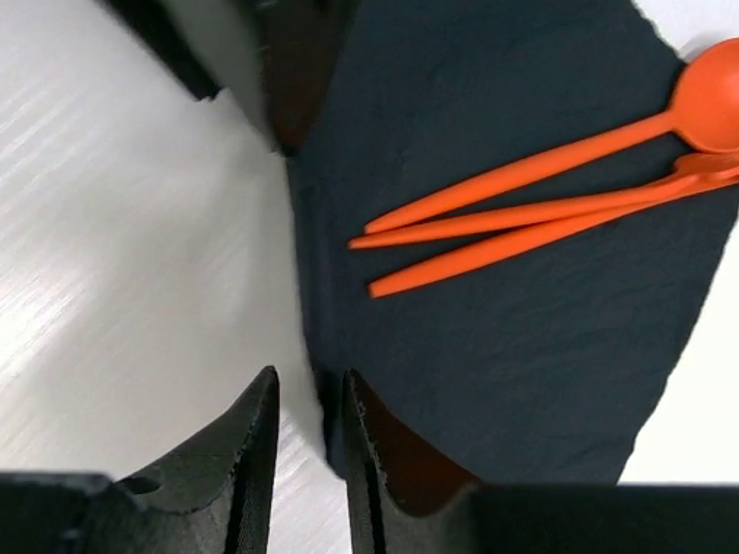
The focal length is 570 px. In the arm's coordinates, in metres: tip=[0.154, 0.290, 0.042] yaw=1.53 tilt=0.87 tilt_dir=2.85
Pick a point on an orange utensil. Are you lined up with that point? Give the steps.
Orange utensil: at (728, 105)
Going straight down, the gripper lands at: (282, 370)
Gap right in the picture: about 0.175 m
Gap up in the picture: about 0.098 m
Picture right, in the arm's axes = (cos(yaw), sin(yaw)) = (cos(1.53), sin(1.53)) = (0.041, 0.999)
Picture up, in the arm's axes = (-sin(yaw), cos(yaw)) = (-0.999, 0.041)
Move = gap right * picture right + gap up * picture up = 0.175 * (0.041, 0.999) + 0.098 * (-0.999, 0.041) = (-0.091, 0.179) m
Target = tip + move = (0.154, 0.290) + (-0.091, 0.179) = (0.063, 0.469) m
Length of the move = sqrt((-0.091)^2 + 0.179^2) = 0.201 m
Lined up (within 0.02 m)? 0.201 >= 0.02, so no
